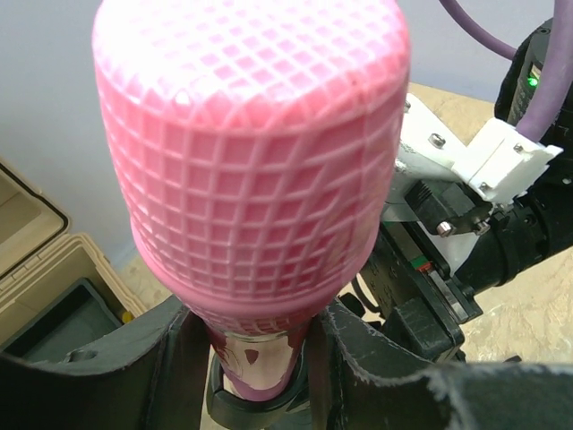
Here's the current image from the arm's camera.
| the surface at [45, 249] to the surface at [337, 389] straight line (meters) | 0.553 |
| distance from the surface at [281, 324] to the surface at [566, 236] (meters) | 0.168 |
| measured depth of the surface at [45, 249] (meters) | 0.509 |
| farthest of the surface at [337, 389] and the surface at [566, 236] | surface at [566, 236] |
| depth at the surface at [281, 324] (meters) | 0.089 |
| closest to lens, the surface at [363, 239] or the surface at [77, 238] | surface at [363, 239] |
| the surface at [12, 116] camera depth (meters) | 0.482 |
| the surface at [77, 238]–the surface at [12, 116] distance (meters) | 0.174 |
